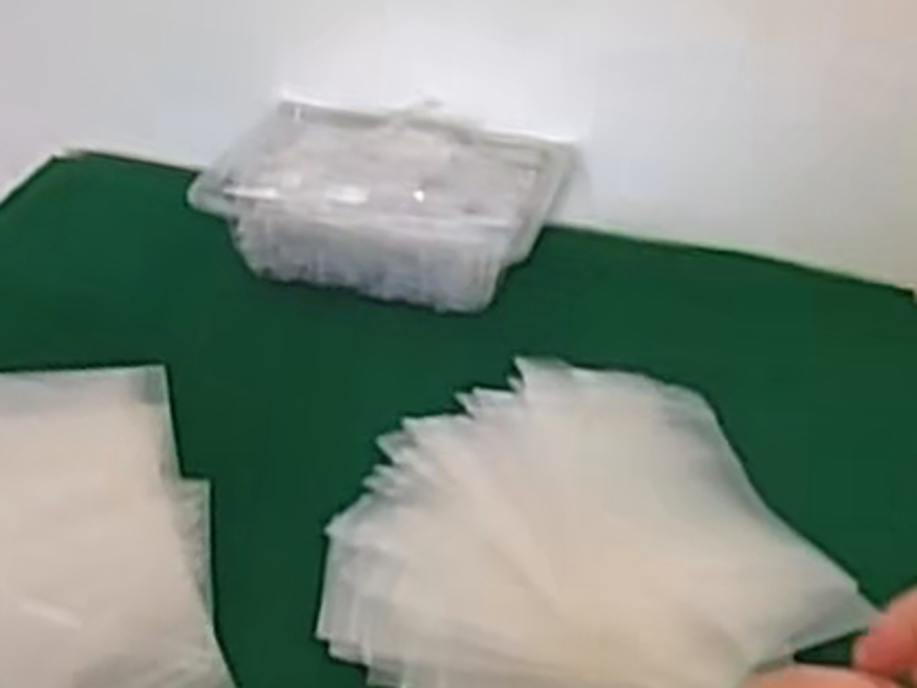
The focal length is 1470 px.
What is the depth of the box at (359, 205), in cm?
78.4
